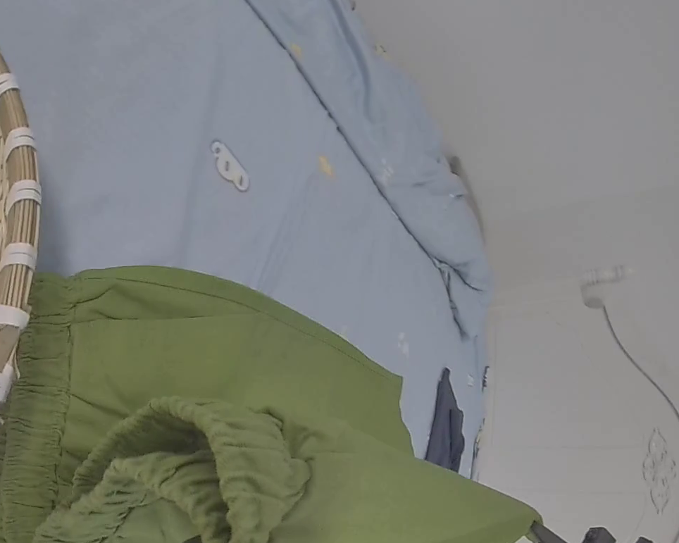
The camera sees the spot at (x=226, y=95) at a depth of 0.350 meters.
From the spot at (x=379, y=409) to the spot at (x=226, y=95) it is 0.404 meters.
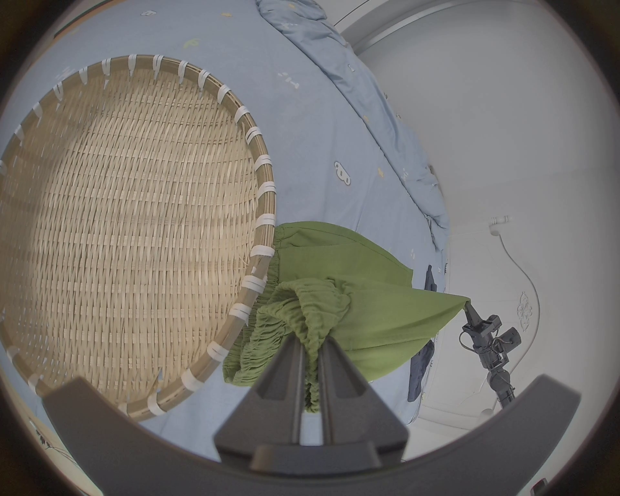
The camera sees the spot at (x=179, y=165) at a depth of 0.130 meters.
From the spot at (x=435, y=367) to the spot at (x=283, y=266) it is 1.143 meters.
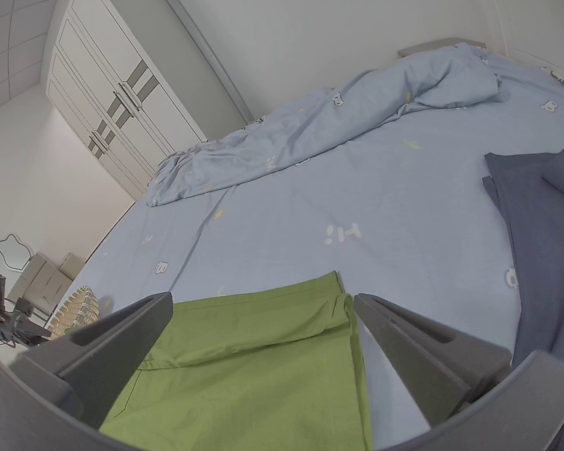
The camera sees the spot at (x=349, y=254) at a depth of 0.249 meters.
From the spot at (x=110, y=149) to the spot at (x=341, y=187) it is 2.091 meters.
